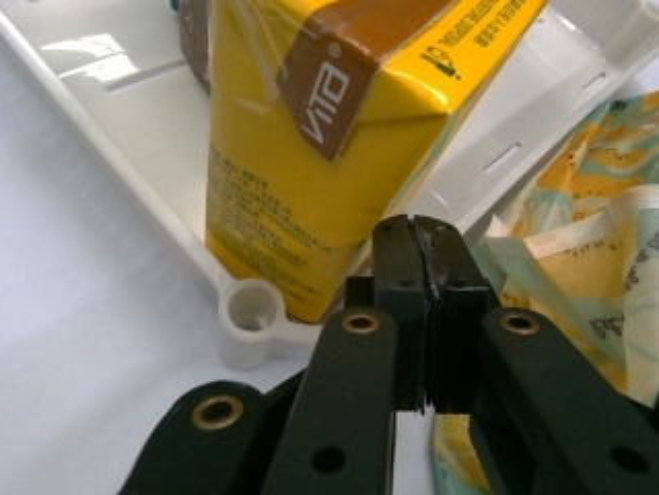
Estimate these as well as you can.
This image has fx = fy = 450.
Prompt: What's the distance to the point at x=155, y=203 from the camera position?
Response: It's about 5 in away.

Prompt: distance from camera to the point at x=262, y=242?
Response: I'd estimate 4 in.

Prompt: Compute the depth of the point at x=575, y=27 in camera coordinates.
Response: I'd say 12 in.

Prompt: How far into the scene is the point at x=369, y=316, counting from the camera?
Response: About 3 in from the camera.

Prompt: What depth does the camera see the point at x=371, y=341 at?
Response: It's 3 in away.

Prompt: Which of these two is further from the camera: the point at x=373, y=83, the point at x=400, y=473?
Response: The point at x=400, y=473 is more distant.

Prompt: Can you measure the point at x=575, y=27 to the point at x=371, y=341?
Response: About 13 in apart.

